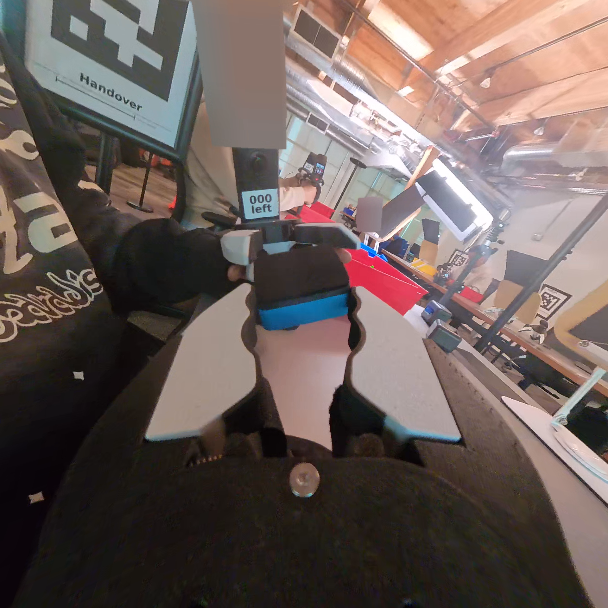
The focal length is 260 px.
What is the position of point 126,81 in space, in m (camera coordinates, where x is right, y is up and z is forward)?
(-0.292, 0.365, 0.419)

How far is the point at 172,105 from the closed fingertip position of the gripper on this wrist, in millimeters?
524

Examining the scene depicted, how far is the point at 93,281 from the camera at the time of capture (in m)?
0.25

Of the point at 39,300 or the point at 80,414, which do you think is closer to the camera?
the point at 80,414

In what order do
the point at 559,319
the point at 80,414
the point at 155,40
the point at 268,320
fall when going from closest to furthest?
the point at 268,320, the point at 80,414, the point at 155,40, the point at 559,319

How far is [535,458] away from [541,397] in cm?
302.0

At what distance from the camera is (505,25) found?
2.56 meters

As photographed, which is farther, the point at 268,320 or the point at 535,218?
the point at 535,218

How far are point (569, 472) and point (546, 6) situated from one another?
3705 millimetres

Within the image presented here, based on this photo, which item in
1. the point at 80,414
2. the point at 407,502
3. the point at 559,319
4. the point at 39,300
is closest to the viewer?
the point at 407,502

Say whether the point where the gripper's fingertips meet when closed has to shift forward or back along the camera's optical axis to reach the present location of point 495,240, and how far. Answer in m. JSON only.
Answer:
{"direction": "forward", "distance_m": 0.715}

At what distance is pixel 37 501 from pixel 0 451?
0.04m

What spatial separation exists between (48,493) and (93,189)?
33.6 cm

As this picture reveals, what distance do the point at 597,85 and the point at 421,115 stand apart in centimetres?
206.6

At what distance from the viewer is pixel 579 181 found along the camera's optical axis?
3509mm

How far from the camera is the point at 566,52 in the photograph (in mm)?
2843

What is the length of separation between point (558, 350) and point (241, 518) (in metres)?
3.01

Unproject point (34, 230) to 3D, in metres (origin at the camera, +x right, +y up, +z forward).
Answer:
(-0.231, 0.063, 0.218)

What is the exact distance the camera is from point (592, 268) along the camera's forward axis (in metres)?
3.69

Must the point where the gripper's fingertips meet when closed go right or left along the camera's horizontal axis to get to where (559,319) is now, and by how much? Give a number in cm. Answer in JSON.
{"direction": "right", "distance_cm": 50.1}

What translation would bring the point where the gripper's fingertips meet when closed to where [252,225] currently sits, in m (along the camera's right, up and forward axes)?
(-0.049, 0.067, 0.100)

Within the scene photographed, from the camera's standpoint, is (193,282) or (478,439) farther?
(193,282)

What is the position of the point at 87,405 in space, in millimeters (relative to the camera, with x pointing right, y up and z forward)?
(-142, -67, 167)

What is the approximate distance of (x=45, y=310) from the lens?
7.92 inches

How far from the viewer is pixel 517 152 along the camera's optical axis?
3.69 metres

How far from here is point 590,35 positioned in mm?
2579

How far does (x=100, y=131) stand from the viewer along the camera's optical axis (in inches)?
17.18
